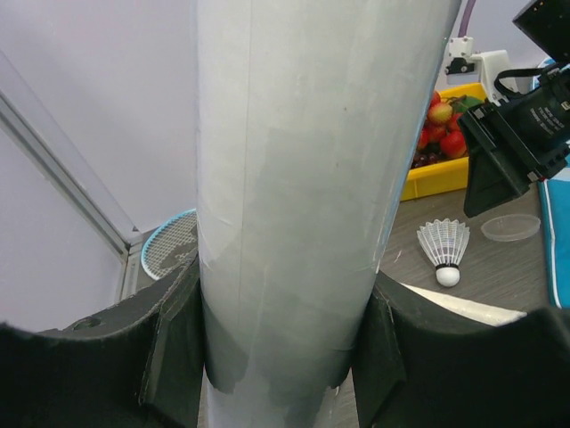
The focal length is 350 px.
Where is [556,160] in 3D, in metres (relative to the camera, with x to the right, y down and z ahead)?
(0.261, -0.054, 0.334)

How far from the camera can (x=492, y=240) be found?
0.460 m

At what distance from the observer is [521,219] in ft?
1.537

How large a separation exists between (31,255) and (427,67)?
0.626m

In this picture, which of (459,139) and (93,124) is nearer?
(459,139)

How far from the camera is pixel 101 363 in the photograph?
0.183 feet

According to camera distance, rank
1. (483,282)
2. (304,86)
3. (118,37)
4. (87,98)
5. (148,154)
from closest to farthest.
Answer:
(304,86)
(483,282)
(118,37)
(87,98)
(148,154)

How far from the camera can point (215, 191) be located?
79 millimetres

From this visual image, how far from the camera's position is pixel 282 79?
6.1 cm

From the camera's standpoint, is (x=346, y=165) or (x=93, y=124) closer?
(x=346, y=165)

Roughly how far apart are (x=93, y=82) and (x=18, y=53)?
110mm

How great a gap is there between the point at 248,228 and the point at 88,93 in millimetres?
672

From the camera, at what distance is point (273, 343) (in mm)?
91

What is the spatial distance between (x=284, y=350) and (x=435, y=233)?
39.7cm

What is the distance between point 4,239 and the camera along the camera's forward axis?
49.0cm

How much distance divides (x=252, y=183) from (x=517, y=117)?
1.161 ft

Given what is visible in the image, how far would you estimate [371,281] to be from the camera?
9.2 centimetres

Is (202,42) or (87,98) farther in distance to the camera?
(87,98)

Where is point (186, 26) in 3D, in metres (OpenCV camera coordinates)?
(-0.171, -0.325, 0.595)

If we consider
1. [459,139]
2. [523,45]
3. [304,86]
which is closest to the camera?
[304,86]

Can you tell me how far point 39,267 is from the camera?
532 mm

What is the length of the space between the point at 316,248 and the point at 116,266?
76.9cm

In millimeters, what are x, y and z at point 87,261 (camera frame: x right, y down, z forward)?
(-374, 86, 654)
